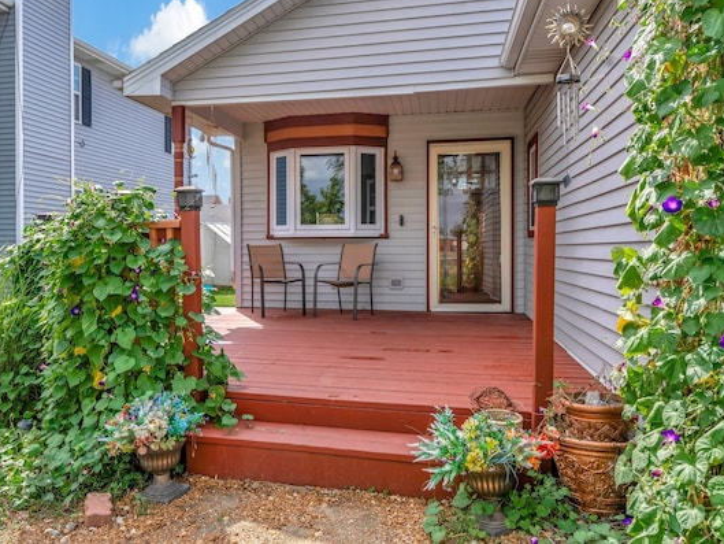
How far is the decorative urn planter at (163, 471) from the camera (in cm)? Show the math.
Edges: (160, 448), (166, 503)
Actual size ≈ 27.2 cm
Size in the image = √((166 - 160)² + (503 - 448)²) = 55 px
Focal length ≈ 550 px
Distance from the camera = focal length · actual size / size in the image = 550 · 27.2 / 55 = 272.0 cm
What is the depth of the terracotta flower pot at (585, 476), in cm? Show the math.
Edges: (589, 441), (589, 513)
Actual size ≈ 29.0 cm
Size in the image = 513 - 441 = 72 px
Distance from the camera = focal length · actual size / size in the image = 550 · 29.0 / 72 = 221.5 cm
